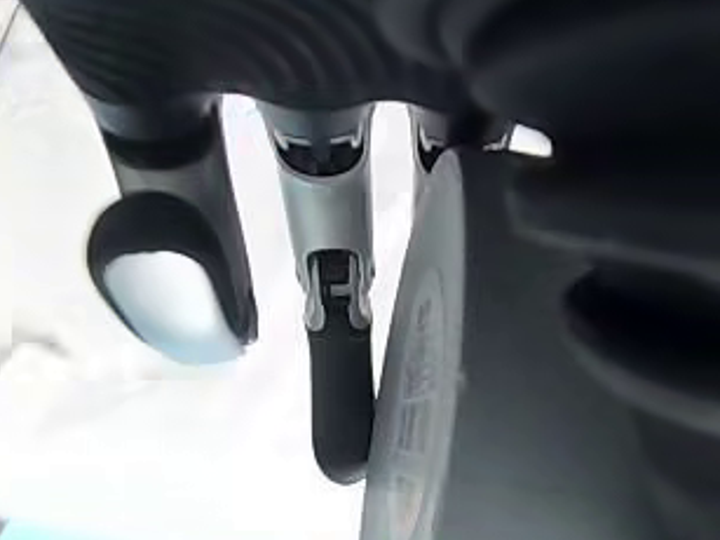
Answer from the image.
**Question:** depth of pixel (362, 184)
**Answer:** 151 mm.

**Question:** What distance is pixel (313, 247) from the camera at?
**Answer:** 154 mm.

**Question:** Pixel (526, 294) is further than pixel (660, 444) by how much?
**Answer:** 21 mm.

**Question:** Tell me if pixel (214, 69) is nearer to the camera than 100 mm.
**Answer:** Yep.

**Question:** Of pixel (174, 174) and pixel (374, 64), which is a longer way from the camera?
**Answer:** Pixel (174, 174).

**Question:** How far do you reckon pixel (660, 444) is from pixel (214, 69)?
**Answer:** 61 mm.

